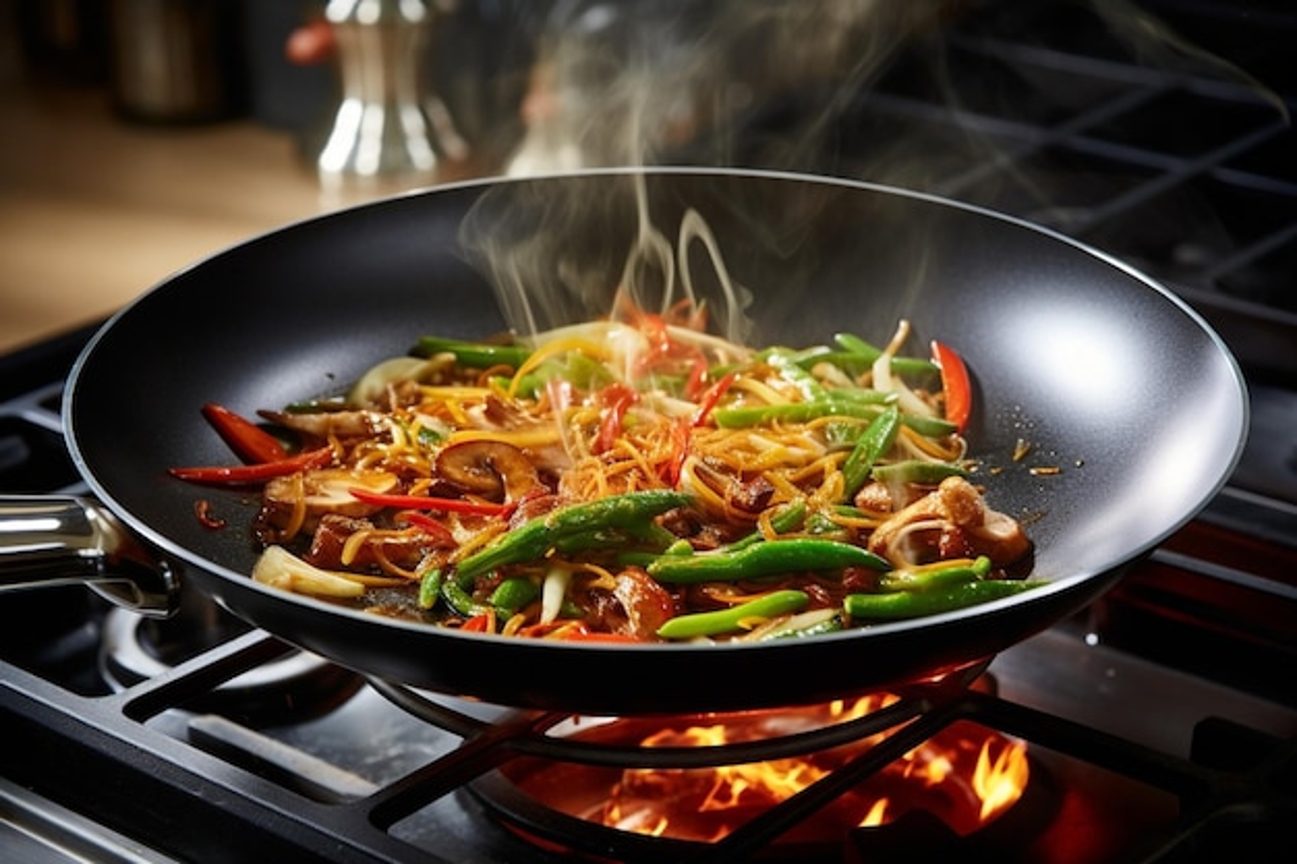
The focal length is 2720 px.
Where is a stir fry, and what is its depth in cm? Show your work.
Pixel: (632, 487)
Endpoints: (179, 475), (1024, 531)
Size in the image = sqrt((1024 - 179)**2 + (531 - 475)**2) = 847 px
Physical size ~ 24.0 cm
Distance from the camera = focal length * physical size / size in the image = 2720 * 24.0 / 847 = 77.1 cm
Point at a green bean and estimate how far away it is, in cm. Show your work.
Pixel: (763, 560)
Endpoints: (645, 568), (881, 558)
Size in the image = sqrt((881 - 645)**2 + (568 - 558)**2) = 236 px
Physical size ~ 6.3 cm
Distance from the camera = focal length * physical size / size in the image = 2720 * 6.3 / 236 = 72.6 cm
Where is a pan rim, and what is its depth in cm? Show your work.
Pixel: (651, 647)
Endpoints: (63, 423), (1248, 407)
Size in the image = sqrt((1248 - 63)**2 + (423 - 407)**2) = 1185 px
Physical size ~ 28.1 cm
Distance from the camera = focal length * physical size / size in the image = 2720 * 28.1 / 1185 = 64.5 cm
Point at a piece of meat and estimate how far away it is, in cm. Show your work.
Pixel: (949, 529)
Endpoints: (875, 529), (1022, 529)
Size in the image = 1022 - 875 = 147 px
Physical size ~ 4.0 cm
Distance from the camera = focal length * physical size / size in the image = 2720 * 4.0 / 147 = 74.0 cm
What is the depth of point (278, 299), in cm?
83.9
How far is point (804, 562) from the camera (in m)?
0.718
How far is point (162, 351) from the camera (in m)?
0.793
